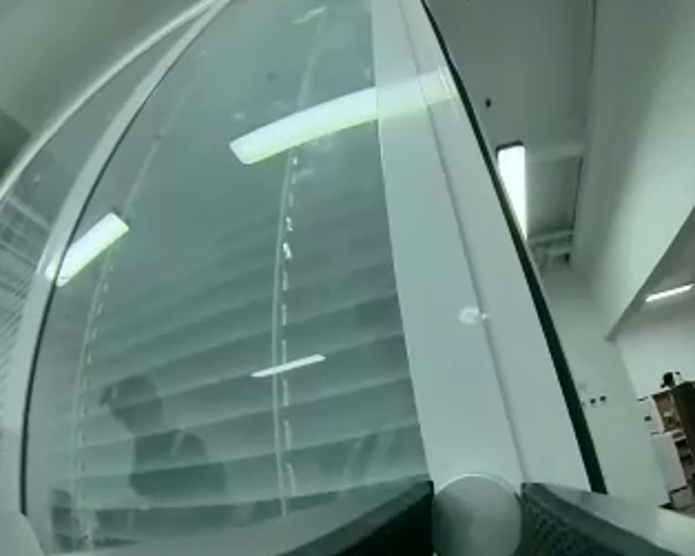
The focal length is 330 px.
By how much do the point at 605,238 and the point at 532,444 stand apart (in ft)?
10.240

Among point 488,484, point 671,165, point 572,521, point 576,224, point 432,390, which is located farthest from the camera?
point 576,224

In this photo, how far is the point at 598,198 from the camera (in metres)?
2.263

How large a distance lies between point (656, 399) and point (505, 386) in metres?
3.758

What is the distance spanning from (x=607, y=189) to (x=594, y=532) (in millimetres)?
2923

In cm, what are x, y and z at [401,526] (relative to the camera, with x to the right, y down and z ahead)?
(1.1, 7.1, 8.1)

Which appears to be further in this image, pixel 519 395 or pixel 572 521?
pixel 519 395

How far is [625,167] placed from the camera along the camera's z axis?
69.01 inches

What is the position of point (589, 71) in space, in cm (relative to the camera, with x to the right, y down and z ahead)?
(162.9, -162.9, 185.2)

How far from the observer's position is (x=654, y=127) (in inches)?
52.31

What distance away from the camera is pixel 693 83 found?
0.920 meters

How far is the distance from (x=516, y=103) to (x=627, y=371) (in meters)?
2.823

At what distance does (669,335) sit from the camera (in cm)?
234.4

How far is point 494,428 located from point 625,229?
2765mm

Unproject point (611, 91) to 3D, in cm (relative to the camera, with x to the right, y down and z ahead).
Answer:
(166.0, -137.3, 166.4)

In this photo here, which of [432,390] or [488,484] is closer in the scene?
[488,484]

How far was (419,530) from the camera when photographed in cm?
8.7

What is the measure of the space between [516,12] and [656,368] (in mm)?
3474

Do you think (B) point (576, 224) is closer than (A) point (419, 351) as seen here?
No

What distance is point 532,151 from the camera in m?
2.422

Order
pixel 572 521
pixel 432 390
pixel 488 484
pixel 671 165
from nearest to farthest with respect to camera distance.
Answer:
pixel 572 521 < pixel 488 484 < pixel 432 390 < pixel 671 165

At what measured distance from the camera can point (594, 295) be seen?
2.809 m

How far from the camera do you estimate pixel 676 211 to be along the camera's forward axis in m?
1.294
